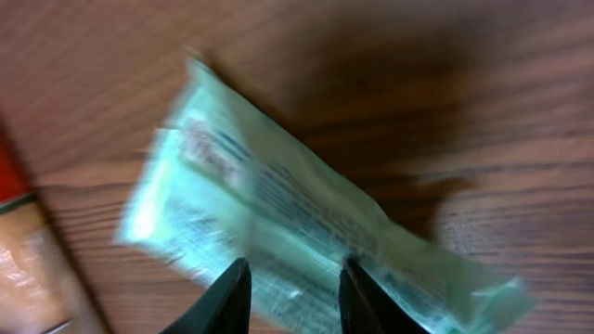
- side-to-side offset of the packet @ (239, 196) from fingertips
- 0.9 in to the left
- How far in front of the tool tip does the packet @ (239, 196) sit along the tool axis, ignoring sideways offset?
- 1.6 in
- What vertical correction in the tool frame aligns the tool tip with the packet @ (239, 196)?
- 0.2 in up
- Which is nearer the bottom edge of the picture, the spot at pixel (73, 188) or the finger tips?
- the finger tips
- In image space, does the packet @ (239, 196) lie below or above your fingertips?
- above
